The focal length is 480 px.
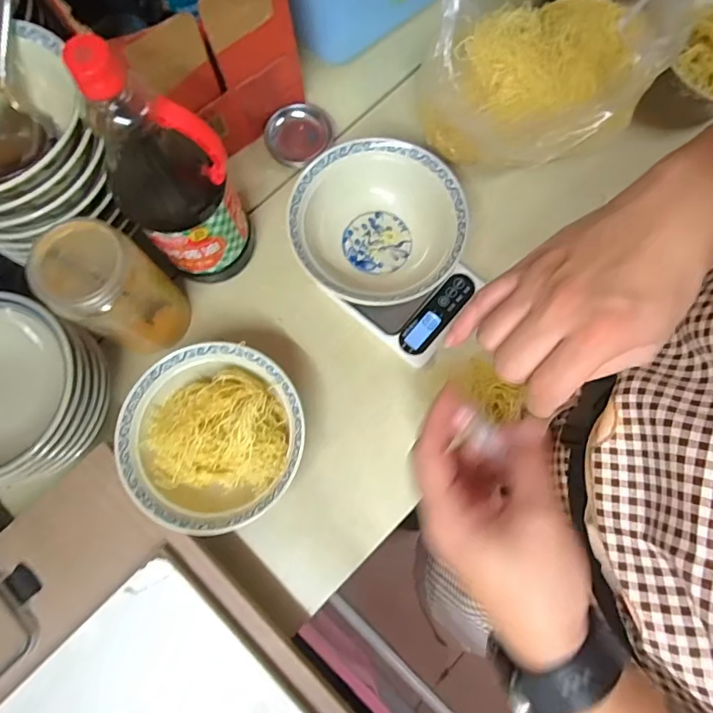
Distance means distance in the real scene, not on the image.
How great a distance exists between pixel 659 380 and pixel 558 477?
118mm

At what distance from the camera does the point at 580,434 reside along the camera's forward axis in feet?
1.15

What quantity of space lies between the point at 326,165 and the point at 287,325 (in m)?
0.19

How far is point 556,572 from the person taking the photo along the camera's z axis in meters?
0.24

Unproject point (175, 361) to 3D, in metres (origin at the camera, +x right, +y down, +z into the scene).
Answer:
(-0.191, 0.005, 0.506)

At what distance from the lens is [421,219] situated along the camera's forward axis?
0.54 m

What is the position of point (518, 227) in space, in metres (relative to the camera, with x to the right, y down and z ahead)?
(0.211, -0.168, 0.626)

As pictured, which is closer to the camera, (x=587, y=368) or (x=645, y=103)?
(x=587, y=368)

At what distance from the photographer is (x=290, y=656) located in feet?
1.51

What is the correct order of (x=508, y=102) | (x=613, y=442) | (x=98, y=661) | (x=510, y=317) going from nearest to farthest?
(x=510, y=317) < (x=613, y=442) < (x=98, y=661) < (x=508, y=102)

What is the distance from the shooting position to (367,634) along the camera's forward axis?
1.19m

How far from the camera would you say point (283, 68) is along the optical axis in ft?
1.94

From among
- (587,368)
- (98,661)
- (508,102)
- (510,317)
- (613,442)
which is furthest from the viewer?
(508,102)

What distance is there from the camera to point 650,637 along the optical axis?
26.1cm

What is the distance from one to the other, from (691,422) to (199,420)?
397 millimetres

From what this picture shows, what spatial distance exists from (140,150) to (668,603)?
18.98 inches

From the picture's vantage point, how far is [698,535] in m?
0.24

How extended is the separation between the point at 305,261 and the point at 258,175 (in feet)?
0.71

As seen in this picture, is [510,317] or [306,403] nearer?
[510,317]

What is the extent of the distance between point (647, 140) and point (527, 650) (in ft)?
2.19

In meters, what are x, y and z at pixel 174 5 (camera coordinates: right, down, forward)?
(-0.223, -0.429, 0.588)

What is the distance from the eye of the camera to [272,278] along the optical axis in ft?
1.93

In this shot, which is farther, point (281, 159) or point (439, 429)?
point (281, 159)
